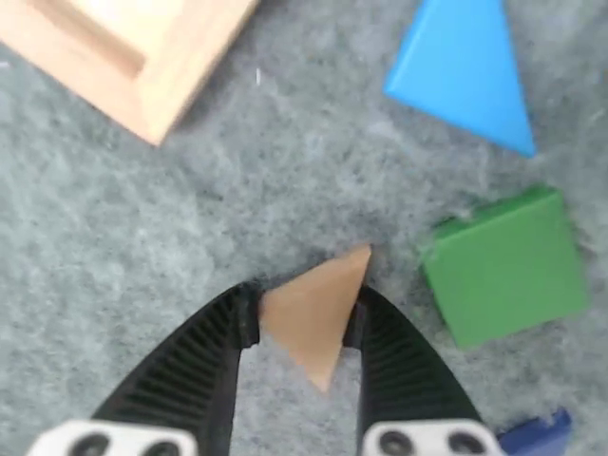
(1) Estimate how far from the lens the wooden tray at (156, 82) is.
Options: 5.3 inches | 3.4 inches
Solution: 3.4 inches
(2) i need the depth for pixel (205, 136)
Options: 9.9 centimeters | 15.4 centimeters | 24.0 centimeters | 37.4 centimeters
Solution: 9.9 centimeters
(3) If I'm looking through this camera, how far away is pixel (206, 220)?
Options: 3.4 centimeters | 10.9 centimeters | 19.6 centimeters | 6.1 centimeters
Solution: 10.9 centimeters
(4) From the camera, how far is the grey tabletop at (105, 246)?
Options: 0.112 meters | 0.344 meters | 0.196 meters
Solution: 0.112 meters
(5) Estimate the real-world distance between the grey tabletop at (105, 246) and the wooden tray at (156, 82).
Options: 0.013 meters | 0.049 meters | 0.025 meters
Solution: 0.049 meters
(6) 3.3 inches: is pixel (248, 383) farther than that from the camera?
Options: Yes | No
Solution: Yes
